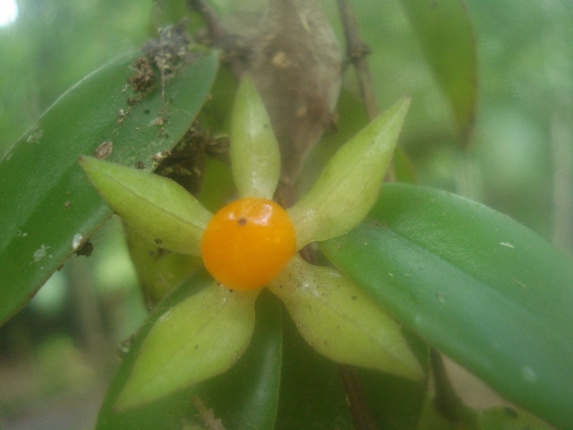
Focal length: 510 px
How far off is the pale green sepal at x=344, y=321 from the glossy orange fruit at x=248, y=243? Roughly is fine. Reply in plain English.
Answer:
The distance is about 15 mm.
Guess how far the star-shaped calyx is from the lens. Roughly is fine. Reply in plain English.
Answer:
62 mm or so.
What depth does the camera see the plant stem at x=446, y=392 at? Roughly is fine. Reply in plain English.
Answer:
Roughly 90 mm from the viewpoint.
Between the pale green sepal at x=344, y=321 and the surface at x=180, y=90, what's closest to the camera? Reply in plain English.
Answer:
The pale green sepal at x=344, y=321, I think.
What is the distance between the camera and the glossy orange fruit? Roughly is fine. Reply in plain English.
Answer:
62 mm.
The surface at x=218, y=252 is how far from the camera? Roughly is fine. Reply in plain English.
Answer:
Roughly 64 mm.
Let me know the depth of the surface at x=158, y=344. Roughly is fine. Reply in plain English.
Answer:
Estimated at 63 mm.
